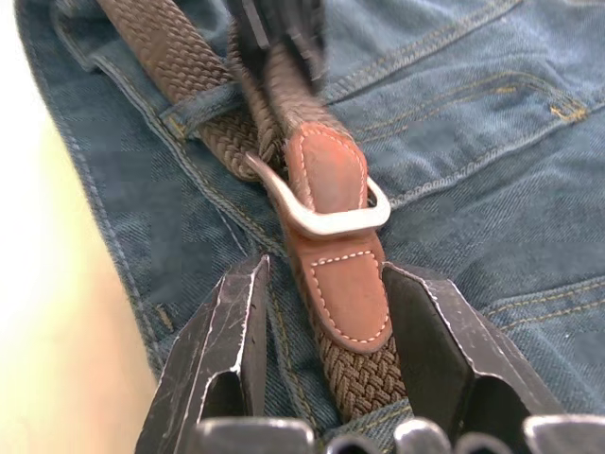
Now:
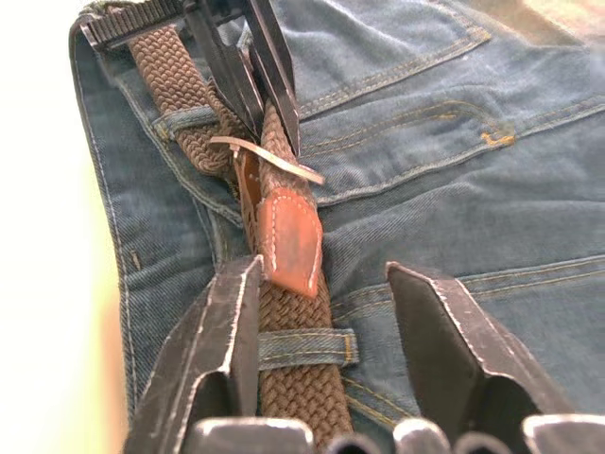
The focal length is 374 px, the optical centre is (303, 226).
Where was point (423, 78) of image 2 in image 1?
[464, 45]
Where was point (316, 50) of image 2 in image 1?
[335, 15]
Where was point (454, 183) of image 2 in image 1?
[539, 169]
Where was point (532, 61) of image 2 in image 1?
[575, 22]
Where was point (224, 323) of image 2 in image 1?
on the gripper
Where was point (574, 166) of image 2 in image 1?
out of view
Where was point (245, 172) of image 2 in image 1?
moved
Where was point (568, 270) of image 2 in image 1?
out of view
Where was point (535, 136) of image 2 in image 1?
out of view
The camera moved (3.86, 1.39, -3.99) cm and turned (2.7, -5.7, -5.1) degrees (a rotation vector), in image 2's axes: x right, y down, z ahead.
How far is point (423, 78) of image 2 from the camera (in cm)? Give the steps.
In image 1: (464, 45)
Lens distortion: small
Without the rotation = (464, 45) rotated by (-2.7, 5.7, 5.1) degrees = (522, 75)
Parallax in x = 522 − 423 = 99 px
Pixels from centre = 522 − 303 = 219 px
Depth = (focal length × move right − pixels from centre × move ahead) / parallax = (374 × 3.86 − 219 × (-3.99)) / 99 = (1443.64 − (-873.81)) / 99 = 2317.45 / 99 = 23.4 cm
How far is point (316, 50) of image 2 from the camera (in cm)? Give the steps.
In image 1: (335, 15)
Lens distortion: small
Without the rotation = (335, 15) rotated by (-2.7, 5.7, 5.1) degrees = (389, 40)
Parallax in x = 389 − 316 = 73 px
Pixels from centre = 389 − 303 = 86 px
Depth = (focal length × move right − pixels from centre × move ahead) / parallax = (374 × 3.86 − 86 × (-3.99)) / 73 = (1443.64 − (-343.14)) / 73 = 1786.78 / 73 = 24.5 cm
